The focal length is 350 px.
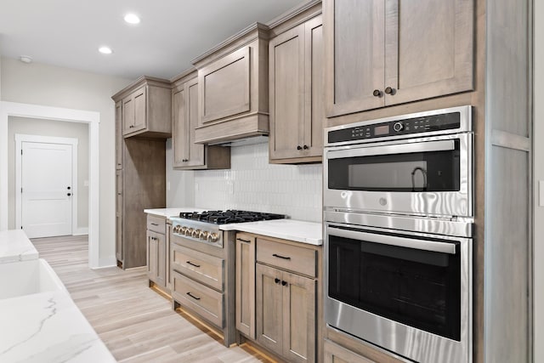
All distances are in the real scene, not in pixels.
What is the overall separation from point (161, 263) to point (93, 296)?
820 millimetres

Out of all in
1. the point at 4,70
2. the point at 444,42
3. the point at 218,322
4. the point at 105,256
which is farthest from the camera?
the point at 105,256

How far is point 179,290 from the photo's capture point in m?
3.32

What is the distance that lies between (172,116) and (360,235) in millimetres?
3325

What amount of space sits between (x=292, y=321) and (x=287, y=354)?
228mm

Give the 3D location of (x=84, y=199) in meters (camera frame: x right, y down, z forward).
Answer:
(-4.32, 0.41, 8.10)

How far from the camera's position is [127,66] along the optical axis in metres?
4.63

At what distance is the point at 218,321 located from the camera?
9.04 feet

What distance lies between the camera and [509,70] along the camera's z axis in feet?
4.94

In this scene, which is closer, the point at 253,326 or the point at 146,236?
the point at 253,326

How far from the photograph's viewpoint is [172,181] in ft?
16.7

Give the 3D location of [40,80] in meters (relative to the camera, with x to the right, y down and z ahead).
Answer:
(-2.98, -1.30, 4.52)

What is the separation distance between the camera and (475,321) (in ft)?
4.32

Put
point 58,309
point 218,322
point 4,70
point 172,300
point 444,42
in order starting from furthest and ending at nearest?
point 4,70
point 172,300
point 218,322
point 444,42
point 58,309

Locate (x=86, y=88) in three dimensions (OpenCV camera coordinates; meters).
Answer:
(-2.57, -1.28, 4.87)

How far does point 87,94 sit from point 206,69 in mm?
2440

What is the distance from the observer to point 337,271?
6.01 feet

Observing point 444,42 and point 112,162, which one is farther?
point 112,162

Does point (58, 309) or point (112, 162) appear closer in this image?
point (58, 309)

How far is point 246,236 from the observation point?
2.59 metres

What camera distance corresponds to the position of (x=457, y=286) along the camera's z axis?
4.41 ft

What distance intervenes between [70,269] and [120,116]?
7.41ft

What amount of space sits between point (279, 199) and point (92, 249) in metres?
3.24
